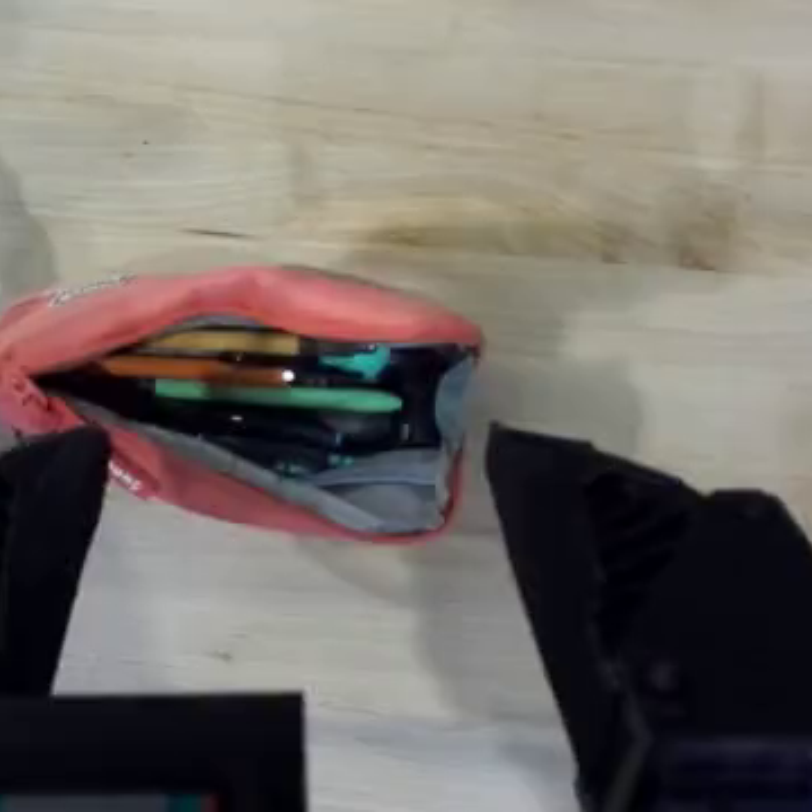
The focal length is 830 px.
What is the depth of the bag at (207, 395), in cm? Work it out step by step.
True size: about 9.6 cm
Endpoints: (189, 507), (228, 269)
Size in the image = sqrt((228 - 189)^2 + (507 - 269)^2) = 241 px
Depth = focal length * true size / size in the image = 830 * 9.6 / 241 = 33.1 cm
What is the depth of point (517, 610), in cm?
40.2
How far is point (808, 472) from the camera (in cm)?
38.4
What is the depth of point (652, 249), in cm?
38.4
